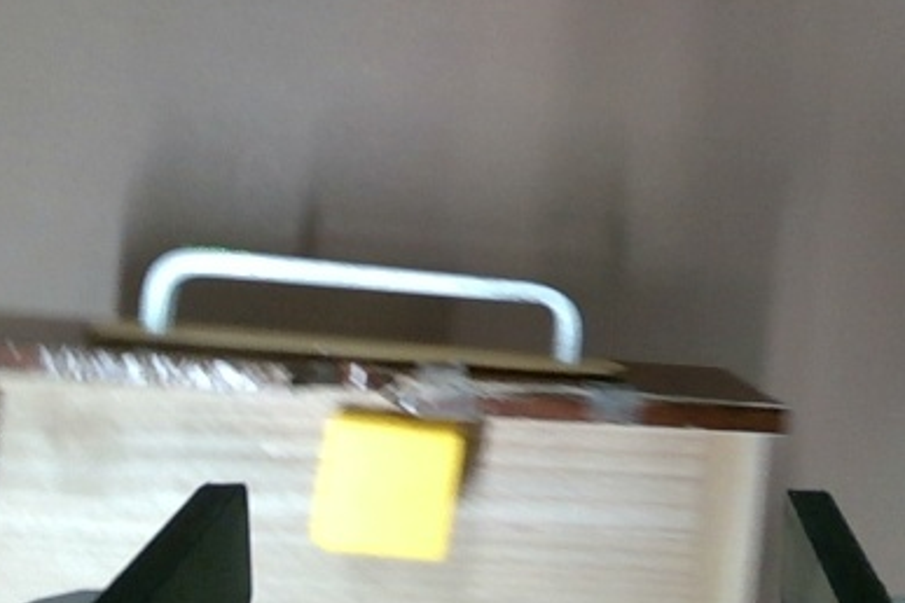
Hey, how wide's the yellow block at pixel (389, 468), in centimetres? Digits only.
5

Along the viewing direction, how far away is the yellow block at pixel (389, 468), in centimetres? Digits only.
34

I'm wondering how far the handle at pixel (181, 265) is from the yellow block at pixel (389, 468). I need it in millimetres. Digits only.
175

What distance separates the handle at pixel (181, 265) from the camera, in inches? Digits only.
18

